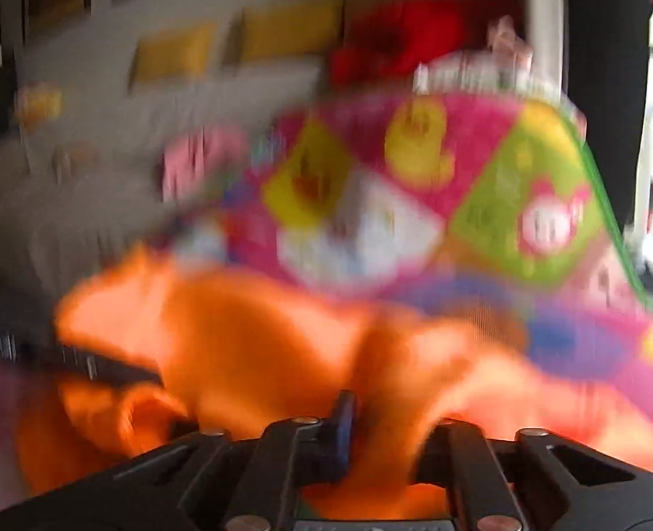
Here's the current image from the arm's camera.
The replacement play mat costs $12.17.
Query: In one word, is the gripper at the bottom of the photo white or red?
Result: Black
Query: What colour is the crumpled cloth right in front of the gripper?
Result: Bright orange
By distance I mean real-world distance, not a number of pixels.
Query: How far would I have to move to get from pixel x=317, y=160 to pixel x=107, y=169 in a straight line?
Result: About 1082 mm.
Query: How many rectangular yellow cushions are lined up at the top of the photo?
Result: There are two rectangular yellow cushions.
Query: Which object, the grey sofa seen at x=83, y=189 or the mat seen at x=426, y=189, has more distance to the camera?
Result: The grey sofa.
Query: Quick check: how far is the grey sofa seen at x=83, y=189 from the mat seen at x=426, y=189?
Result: About 1173 mm.
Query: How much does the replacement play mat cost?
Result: $12.17
